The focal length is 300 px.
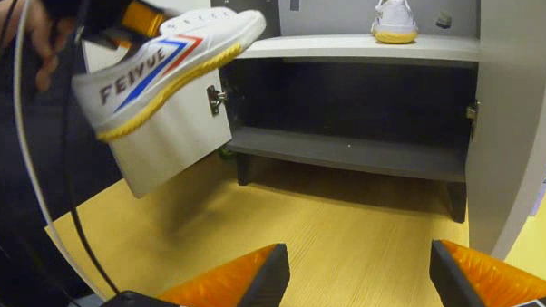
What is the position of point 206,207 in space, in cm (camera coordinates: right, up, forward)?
(-15.0, -13.4, 61.2)

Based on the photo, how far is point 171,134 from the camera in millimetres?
484

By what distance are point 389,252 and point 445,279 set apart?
341 millimetres

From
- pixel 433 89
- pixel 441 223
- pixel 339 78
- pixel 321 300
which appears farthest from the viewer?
pixel 339 78

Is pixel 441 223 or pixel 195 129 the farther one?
pixel 195 129

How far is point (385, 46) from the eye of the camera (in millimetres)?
362

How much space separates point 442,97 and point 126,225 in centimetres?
82.1

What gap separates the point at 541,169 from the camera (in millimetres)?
112

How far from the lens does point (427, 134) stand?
1.608ft

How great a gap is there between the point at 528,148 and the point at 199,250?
0.516 metres

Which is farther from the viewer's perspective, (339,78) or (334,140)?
(339,78)

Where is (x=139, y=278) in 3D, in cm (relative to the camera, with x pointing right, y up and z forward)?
(-26.2, -25.8, 43.8)

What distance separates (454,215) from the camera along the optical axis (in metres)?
0.424

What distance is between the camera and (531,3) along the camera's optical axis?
9.6cm

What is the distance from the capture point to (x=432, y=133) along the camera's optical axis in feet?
1.596

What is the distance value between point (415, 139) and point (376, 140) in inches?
2.91

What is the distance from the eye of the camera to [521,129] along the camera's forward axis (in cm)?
13.3
